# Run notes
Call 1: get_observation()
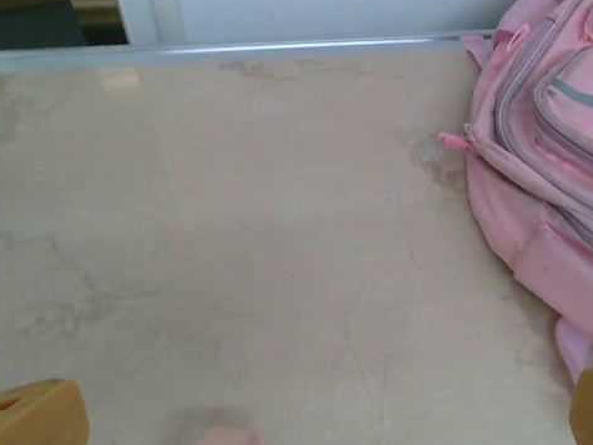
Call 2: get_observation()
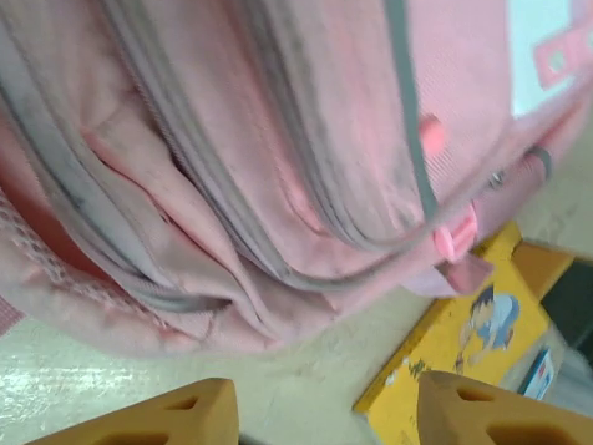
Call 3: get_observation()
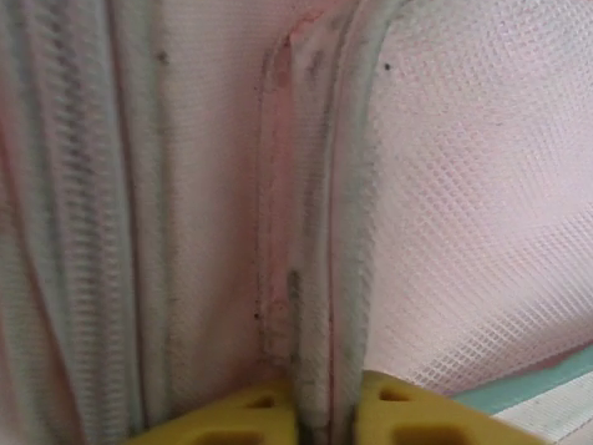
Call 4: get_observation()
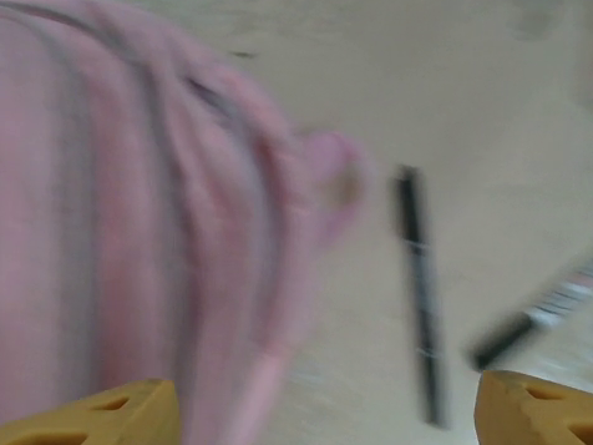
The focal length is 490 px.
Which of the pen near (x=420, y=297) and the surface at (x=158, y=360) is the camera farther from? pen near (x=420, y=297)
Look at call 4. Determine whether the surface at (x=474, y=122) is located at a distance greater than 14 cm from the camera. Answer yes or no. Yes.
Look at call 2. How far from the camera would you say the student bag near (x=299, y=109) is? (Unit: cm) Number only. 15.2
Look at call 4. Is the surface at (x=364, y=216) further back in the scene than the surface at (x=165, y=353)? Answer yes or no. Yes.
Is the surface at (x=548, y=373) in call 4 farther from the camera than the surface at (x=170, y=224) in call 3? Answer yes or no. Yes.
